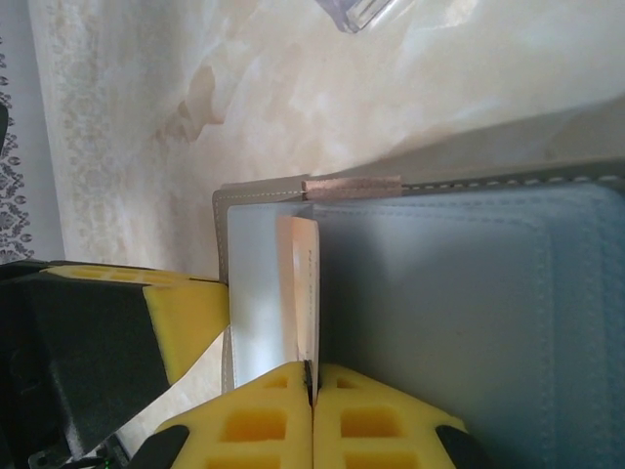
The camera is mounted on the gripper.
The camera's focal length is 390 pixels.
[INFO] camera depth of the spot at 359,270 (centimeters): 9.2
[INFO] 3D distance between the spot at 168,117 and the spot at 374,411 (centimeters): 17.6
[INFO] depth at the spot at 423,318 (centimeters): 7.8
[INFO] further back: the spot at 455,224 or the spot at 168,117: spot at 168,117
